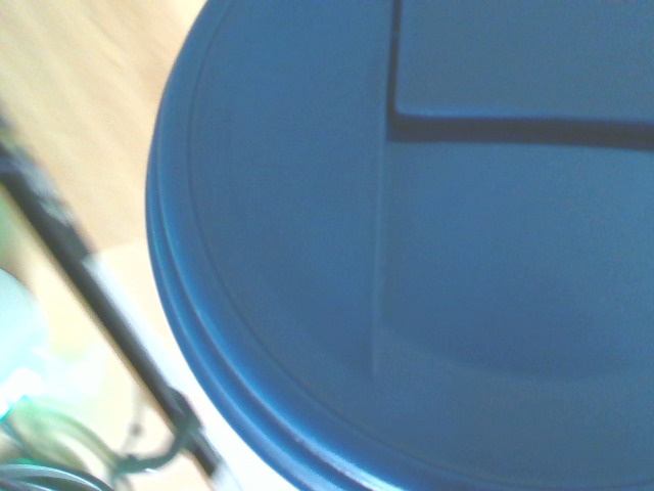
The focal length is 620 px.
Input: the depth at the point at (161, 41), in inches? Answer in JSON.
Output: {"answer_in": 15.7}
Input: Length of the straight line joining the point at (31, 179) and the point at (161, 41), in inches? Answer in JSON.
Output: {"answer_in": 5.8}
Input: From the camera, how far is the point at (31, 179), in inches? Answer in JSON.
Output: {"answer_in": 17.9}
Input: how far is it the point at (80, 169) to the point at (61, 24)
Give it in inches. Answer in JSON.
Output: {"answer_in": 3.9}
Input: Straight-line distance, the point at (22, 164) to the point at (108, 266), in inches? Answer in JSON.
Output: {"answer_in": 3.8}
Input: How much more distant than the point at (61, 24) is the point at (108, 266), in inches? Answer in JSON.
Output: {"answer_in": 3.2}
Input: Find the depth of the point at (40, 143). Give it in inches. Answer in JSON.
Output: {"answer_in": 17.4}
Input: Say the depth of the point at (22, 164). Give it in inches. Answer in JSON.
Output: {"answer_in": 17.7}
